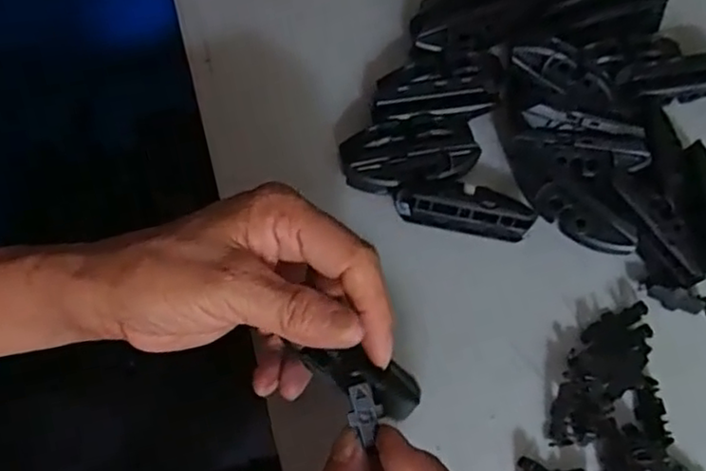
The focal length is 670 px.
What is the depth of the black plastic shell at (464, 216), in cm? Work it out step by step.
Opposite edges: (394, 195), (536, 221)
True span ≈ 7.6 cm
Span in pixels = √((536 - 394)² + (221 - 195)²) = 144 px
Depth = focal length · true span / span in pixels = 670 · 7.6 / 144 = 35.4 cm
